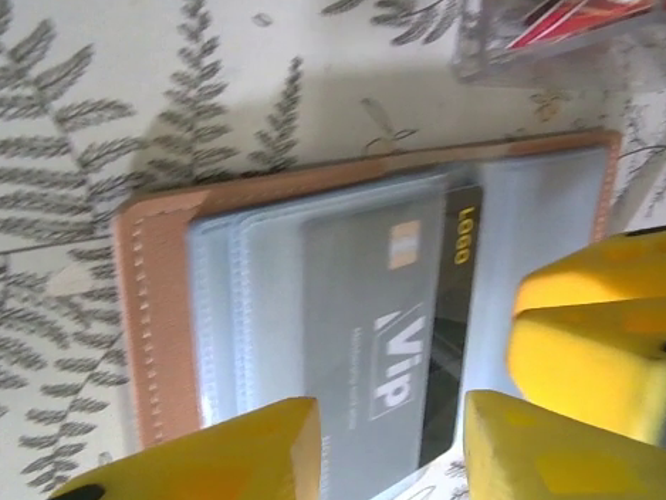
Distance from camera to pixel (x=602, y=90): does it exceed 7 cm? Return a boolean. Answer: True
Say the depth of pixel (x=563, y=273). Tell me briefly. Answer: The depth of pixel (x=563, y=273) is 13.4 cm.
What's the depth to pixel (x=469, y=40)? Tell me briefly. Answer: In camera coordinates, pixel (x=469, y=40) has a depth of 13.0 cm.
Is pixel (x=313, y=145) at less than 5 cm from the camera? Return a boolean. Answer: False
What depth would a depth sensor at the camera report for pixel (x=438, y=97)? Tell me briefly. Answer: The scene depth at pixel (x=438, y=97) is 13.1 cm.
